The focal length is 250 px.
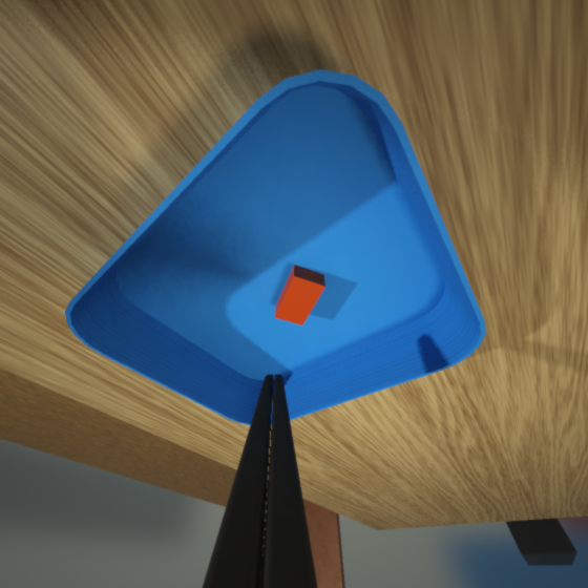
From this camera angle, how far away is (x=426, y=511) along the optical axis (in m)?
0.619

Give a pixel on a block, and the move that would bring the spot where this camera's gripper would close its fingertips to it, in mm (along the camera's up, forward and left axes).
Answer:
(299, 295), offset (40, 43, -14)

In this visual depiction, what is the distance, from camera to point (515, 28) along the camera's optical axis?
0.318ft

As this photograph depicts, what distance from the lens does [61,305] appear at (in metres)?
0.198

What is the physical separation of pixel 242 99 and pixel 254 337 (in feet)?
0.532

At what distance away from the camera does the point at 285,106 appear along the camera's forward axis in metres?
0.112

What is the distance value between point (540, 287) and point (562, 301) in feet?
0.091

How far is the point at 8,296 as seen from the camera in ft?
0.636

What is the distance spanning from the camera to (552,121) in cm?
11.5

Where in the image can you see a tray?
(252, 243)

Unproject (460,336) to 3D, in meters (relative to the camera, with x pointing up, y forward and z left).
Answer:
(-0.027, 0.158, -0.107)

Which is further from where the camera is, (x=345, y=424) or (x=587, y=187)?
(x=345, y=424)

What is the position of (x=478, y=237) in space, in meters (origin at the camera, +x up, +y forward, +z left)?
(0.035, 0.153, -0.115)

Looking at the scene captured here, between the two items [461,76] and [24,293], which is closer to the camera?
[461,76]

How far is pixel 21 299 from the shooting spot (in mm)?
196

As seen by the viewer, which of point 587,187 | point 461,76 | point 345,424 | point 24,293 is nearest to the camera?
point 461,76

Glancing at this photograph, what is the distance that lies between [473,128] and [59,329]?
0.329 m

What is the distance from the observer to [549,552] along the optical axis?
0.909m

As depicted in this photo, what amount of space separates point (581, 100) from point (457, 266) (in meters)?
0.092
